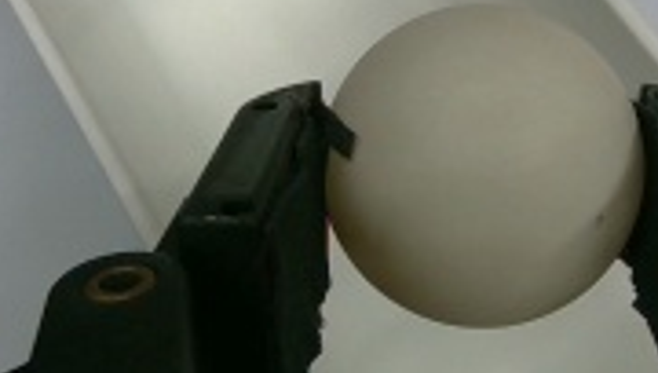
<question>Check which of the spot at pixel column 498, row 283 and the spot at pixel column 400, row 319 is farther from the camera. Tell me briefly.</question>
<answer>I think the spot at pixel column 400, row 319.</answer>
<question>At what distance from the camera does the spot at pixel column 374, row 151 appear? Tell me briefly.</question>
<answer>It's 94 millimetres away.</answer>
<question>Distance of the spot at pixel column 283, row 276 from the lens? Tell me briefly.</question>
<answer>Close to 81 millimetres.</answer>
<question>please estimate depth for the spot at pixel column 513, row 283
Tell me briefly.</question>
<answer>That's 91 millimetres.</answer>
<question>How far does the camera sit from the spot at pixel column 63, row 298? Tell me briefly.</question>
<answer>I'd say 72 millimetres.</answer>
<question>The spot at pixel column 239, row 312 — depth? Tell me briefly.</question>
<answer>78 millimetres or so.</answer>
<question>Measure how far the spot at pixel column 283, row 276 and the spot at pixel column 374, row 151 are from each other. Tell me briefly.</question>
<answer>Estimated: 21 millimetres.</answer>
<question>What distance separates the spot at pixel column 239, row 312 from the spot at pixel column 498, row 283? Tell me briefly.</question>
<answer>I'd say 31 millimetres.</answer>
